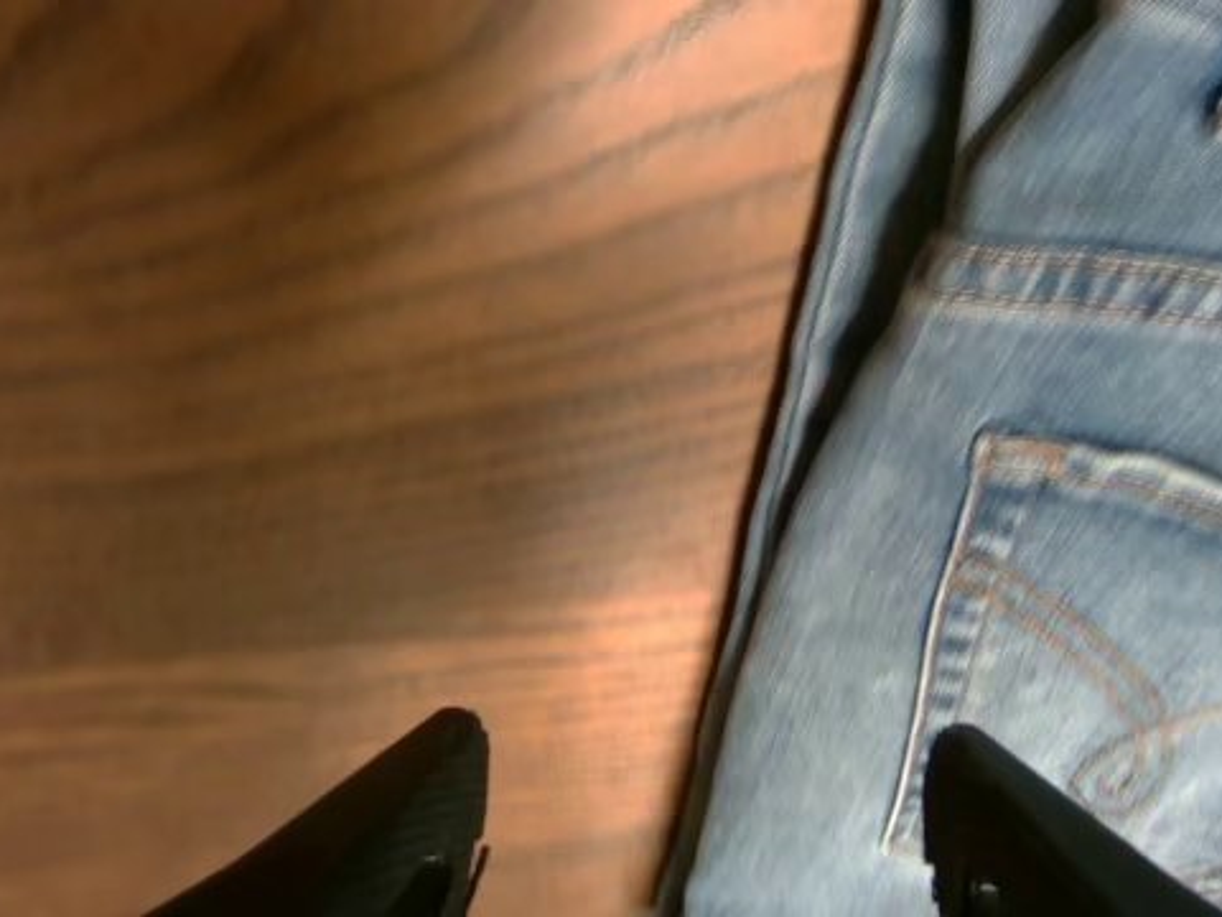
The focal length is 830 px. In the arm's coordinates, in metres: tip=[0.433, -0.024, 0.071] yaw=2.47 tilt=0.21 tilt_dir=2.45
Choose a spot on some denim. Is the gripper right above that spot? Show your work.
Denim: at (1136, 523)
Going straight down, the gripper lands at: (629, 456)
Gap right in the picture ≈ 0.109 m
Gap up in the picture ≈ -0.020 m
Picture right, in the arm's axes = (cos(yaw), sin(yaw)) = (cos(2.47), sin(2.47)) = (-0.783, 0.622)
Picture up, in the arm's axes = (-sin(yaw), cos(yaw)) = (-0.622, -0.783)
Move = gap right · picture right + gap up · picture up = 0.109 · (-0.783, 0.622) + (-0.020) · (-0.622, -0.783) = (-0.073, 0.083) m
New position = tip + move = (0.433, -0.024) + (-0.073, 0.083) = (0.360, 0.059) m
Length of the move = √((-0.073)² + 0.083²) = 0.111 m
Lined up (within 0.02 m)? 0.111 ≥ 0.02, so no
